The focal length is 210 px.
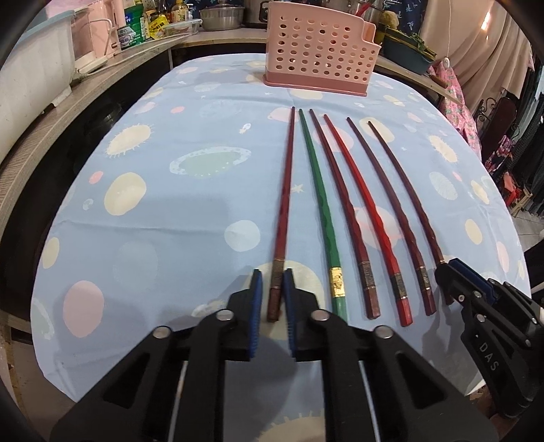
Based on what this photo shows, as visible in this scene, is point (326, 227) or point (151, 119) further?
point (151, 119)

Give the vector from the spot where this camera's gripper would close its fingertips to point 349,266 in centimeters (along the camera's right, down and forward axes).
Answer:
(5.3, -0.3, 0.5)

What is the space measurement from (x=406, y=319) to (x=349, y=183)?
124mm

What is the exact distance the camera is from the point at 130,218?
0.143 metres

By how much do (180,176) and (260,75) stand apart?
267mm

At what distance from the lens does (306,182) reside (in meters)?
0.173

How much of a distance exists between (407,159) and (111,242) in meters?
0.318

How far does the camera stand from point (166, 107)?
237 mm

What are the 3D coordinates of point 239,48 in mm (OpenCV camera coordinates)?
(-98, -516, 466)

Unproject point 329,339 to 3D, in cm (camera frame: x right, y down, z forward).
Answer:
(2.0, 4.2, 6.4)

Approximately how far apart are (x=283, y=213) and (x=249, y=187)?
36 mm

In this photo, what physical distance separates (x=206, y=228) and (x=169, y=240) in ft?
0.095

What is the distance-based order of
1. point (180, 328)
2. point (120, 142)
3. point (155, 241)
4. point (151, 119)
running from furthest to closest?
point (151, 119), point (120, 142), point (155, 241), point (180, 328)

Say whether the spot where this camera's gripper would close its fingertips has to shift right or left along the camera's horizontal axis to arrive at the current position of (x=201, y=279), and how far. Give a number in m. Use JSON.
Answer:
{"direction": "left", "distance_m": 0.045}

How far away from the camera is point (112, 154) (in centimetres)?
18.3

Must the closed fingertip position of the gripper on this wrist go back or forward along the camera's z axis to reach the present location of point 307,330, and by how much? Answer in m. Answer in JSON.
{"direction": "back", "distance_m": 0.057}

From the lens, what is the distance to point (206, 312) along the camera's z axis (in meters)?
0.113

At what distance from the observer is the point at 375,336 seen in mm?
62

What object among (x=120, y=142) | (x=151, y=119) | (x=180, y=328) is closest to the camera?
(x=180, y=328)

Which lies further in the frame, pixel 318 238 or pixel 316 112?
pixel 316 112

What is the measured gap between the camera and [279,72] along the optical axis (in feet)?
0.872

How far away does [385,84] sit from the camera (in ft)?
1.250

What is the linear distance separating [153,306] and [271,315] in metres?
0.076

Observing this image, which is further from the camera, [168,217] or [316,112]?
[316,112]

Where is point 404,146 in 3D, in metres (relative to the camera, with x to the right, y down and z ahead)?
(0.175, -0.098, 0.224)

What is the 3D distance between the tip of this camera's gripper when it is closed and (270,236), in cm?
2.7

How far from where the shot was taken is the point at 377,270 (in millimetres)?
135
